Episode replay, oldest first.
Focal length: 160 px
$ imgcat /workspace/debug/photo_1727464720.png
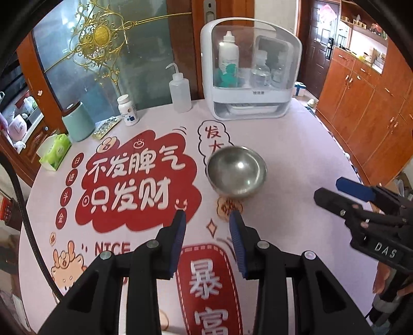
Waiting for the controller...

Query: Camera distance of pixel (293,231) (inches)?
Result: 10.2
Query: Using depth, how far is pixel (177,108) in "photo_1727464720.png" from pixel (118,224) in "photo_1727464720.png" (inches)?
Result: 15.0
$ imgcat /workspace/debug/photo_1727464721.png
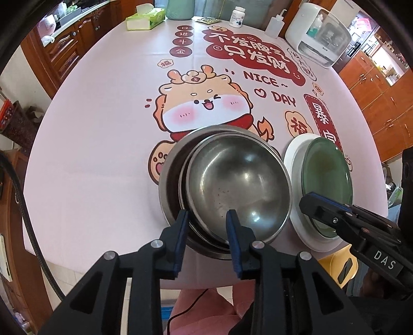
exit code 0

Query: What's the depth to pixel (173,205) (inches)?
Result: 5.8
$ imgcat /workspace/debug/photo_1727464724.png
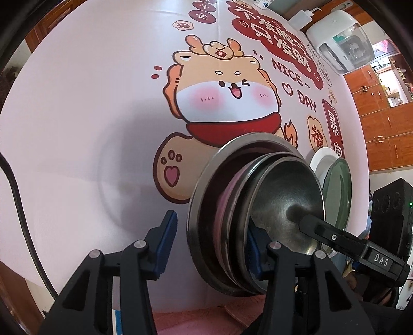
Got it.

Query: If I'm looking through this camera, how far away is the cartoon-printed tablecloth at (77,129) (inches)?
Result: 4.6
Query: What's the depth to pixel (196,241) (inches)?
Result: 3.9
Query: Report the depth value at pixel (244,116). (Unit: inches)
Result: 7.4
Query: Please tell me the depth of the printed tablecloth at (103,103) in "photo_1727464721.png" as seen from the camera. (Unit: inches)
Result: 8.9
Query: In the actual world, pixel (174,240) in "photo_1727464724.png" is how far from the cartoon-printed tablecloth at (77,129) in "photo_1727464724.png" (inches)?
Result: 6.0
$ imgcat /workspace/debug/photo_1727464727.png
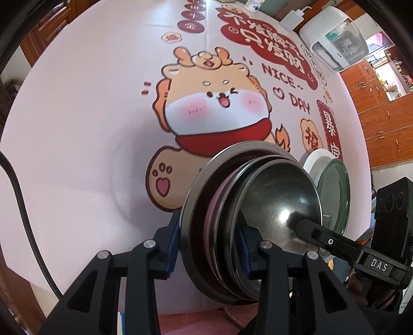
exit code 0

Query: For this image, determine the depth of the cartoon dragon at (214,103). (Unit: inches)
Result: 7.6
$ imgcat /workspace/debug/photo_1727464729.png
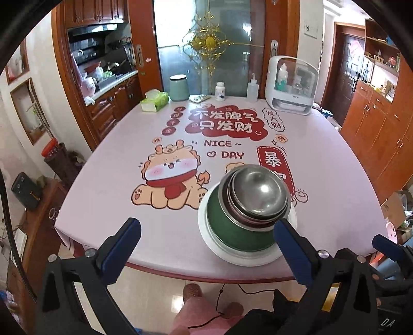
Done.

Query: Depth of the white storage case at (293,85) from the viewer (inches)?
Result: 24.5
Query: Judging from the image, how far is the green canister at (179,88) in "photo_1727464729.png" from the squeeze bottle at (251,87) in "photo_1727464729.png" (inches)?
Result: 15.3
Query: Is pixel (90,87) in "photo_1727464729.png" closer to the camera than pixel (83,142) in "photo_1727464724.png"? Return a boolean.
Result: False
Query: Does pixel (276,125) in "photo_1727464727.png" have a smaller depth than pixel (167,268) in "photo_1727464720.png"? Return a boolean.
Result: False
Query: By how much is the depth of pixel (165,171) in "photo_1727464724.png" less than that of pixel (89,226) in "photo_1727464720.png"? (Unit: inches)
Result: 5.2
